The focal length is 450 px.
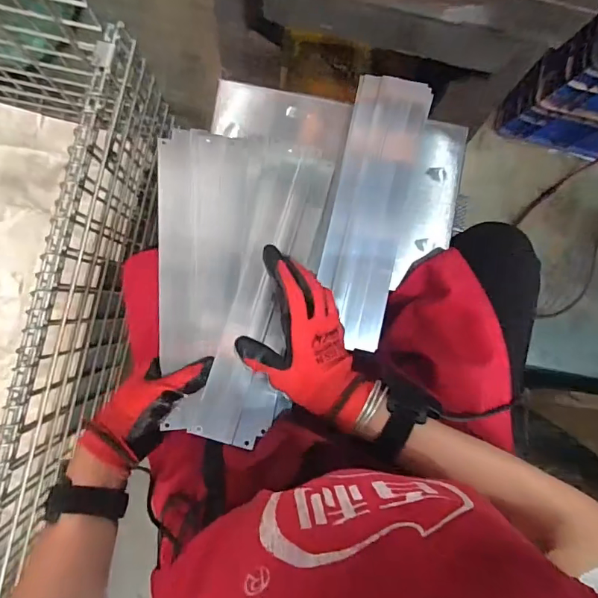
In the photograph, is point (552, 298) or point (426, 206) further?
point (552, 298)

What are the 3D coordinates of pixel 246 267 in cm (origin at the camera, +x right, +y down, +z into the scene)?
(-5.6, -3.4, 48.3)

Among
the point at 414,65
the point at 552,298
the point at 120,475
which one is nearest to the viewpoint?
the point at 120,475

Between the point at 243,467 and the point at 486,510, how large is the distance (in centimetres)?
22.1

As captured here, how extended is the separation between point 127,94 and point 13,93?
0.363 m

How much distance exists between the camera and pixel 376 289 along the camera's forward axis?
21.36 inches

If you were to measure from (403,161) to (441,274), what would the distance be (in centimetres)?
14.2

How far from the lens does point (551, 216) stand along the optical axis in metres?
1.144

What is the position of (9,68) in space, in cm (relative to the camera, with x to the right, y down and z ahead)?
(-50.7, -40.2, 78.6)

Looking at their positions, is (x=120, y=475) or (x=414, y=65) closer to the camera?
(x=120, y=475)

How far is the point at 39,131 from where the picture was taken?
91.9 cm

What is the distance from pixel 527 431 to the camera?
0.648 m

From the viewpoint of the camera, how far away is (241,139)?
1.718ft

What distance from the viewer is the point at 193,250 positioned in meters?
0.498

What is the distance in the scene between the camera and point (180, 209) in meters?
0.507

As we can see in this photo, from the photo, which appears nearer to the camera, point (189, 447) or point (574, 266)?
point (189, 447)

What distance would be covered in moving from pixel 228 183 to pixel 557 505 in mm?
433

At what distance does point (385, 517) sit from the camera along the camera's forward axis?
266 millimetres

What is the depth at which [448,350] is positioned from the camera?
1.666 feet

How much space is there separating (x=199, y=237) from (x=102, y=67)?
0.294 m

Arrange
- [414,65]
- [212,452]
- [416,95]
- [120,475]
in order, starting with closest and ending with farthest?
[120,475] → [212,452] → [416,95] → [414,65]

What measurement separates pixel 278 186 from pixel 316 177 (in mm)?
45

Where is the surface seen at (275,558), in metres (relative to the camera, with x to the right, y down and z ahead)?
(-0.013, 0.143, 0.248)
